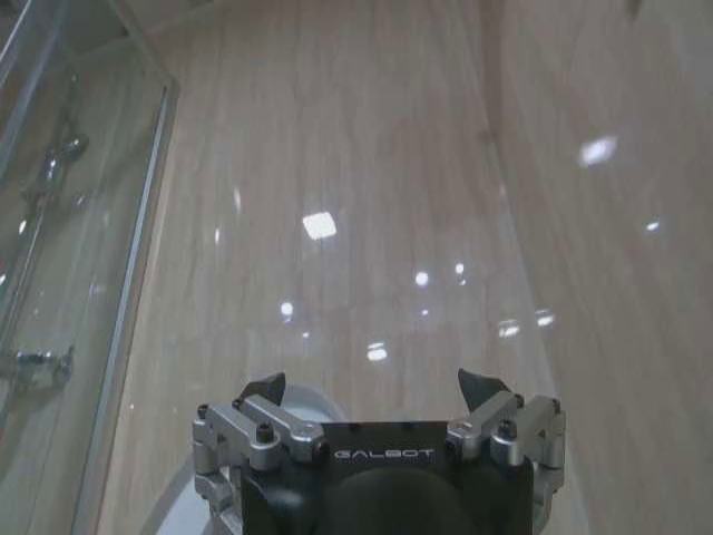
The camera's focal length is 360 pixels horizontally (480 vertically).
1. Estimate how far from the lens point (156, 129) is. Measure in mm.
1344 millimeters
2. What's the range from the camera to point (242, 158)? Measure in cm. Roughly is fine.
117 centimeters
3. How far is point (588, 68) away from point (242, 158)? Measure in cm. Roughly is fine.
100 centimeters
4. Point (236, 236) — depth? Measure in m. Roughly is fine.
1.06 meters
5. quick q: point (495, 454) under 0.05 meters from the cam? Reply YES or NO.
NO
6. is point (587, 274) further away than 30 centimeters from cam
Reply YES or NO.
YES
